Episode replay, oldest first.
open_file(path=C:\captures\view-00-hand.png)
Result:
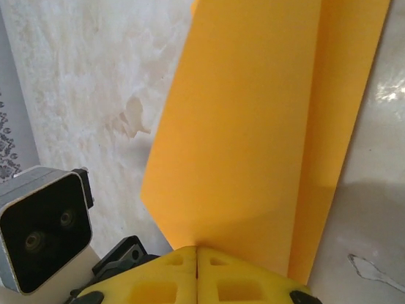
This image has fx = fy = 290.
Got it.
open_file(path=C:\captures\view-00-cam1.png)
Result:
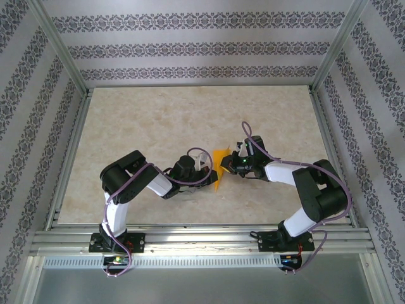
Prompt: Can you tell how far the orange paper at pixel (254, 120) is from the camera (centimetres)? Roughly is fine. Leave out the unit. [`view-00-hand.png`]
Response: 8

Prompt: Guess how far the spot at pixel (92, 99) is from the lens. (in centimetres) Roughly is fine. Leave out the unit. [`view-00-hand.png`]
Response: 26

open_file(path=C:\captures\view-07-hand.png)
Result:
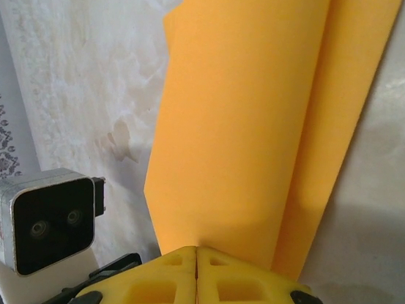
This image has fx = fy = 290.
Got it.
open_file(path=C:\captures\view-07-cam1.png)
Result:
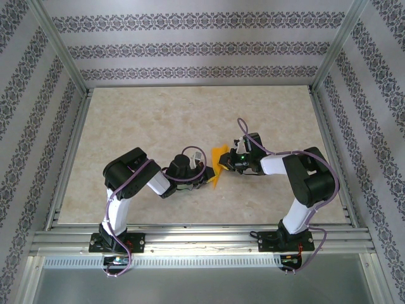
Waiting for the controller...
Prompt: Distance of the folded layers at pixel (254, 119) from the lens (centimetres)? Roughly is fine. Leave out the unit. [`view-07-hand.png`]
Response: 7

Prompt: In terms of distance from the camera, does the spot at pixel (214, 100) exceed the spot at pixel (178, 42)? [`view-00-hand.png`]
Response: No

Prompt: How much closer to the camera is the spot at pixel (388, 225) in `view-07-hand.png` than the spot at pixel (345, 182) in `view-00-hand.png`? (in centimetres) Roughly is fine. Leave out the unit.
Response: 3

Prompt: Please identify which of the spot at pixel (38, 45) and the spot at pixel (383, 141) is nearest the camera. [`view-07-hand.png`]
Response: spot at pixel (383, 141)

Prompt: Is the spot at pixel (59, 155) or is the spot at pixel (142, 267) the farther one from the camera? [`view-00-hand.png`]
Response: spot at pixel (59, 155)

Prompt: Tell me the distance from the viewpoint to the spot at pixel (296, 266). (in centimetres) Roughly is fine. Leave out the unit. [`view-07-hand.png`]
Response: 8

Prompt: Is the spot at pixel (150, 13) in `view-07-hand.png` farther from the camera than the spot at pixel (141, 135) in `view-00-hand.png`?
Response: No

